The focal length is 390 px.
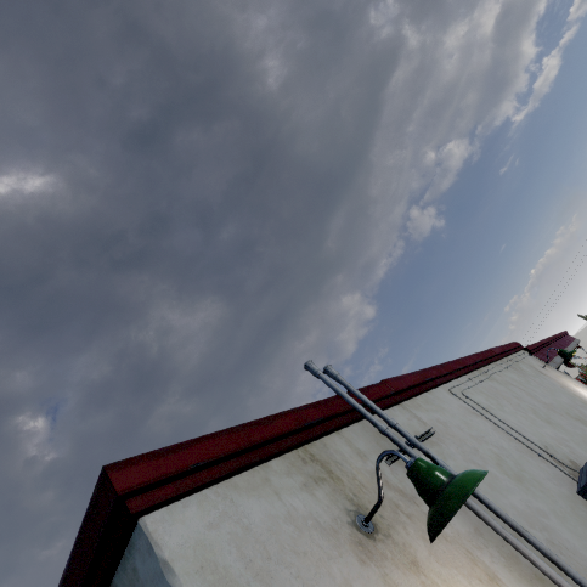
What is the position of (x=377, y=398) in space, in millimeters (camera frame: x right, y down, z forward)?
(772, 1020, 3723)

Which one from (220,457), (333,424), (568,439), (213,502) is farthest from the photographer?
(568,439)

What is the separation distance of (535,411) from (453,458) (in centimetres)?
322

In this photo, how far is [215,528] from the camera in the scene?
71.3 inches

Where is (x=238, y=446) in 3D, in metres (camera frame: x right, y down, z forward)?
(-0.33, 0.92, 2.26)

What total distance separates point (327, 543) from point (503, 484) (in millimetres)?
2222

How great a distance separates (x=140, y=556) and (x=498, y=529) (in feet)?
7.57

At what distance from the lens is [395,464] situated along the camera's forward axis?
300 centimetres

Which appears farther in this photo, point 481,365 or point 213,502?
point 481,365

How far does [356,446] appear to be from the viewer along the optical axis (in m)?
2.98

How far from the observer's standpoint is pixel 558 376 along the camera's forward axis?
30.4 feet

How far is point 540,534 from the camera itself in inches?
120

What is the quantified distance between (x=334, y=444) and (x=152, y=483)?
1.49 metres

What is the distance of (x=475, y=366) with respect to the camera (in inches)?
258

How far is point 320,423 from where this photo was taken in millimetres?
2921

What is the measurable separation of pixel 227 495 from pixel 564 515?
315 cm

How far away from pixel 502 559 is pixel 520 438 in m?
2.46

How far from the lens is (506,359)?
8.43 m

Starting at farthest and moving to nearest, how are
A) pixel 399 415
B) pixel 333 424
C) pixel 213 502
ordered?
pixel 399 415
pixel 333 424
pixel 213 502

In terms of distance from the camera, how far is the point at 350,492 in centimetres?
248

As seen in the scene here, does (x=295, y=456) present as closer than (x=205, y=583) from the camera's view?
No

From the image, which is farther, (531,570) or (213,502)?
(531,570)

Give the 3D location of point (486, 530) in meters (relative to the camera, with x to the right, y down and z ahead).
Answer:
(1.33, 1.67, 2.79)
